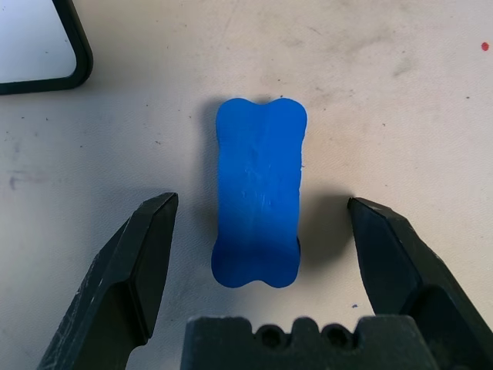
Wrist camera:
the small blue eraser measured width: 2.8 cm
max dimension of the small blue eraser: 6.1 cm
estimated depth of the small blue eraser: 10.5 cm
